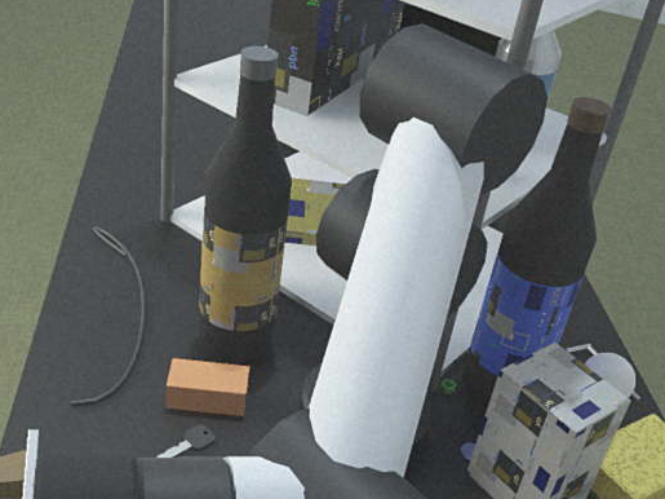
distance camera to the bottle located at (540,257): 715 millimetres
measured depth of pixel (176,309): 870 millimetres
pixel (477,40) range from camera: 1219 millimetres
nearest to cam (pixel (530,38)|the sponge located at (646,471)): pixel (530,38)
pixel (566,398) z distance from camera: 657 millimetres
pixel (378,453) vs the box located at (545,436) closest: pixel (378,453)
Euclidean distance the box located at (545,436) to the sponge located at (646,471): 129 millimetres
